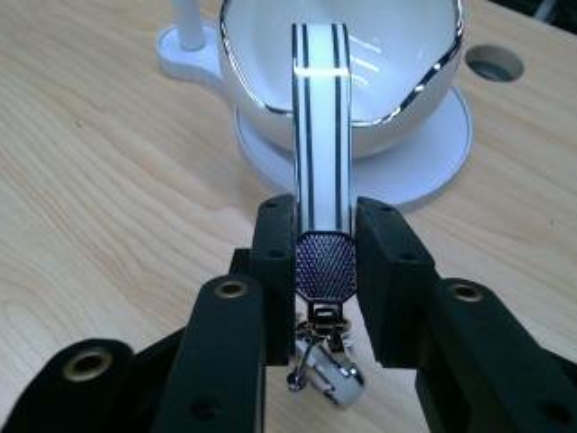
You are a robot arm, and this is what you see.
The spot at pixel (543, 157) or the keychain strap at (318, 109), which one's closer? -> The keychain strap at (318, 109), it seems.
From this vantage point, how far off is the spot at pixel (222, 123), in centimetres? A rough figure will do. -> I'd estimate 29 centimetres.
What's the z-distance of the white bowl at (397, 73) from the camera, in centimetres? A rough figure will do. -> 25 centimetres.
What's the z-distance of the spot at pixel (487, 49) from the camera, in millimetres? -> Its depth is about 347 millimetres.
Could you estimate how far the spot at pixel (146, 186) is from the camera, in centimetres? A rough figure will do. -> Its depth is about 26 centimetres.
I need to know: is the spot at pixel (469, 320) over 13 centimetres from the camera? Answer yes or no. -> No.
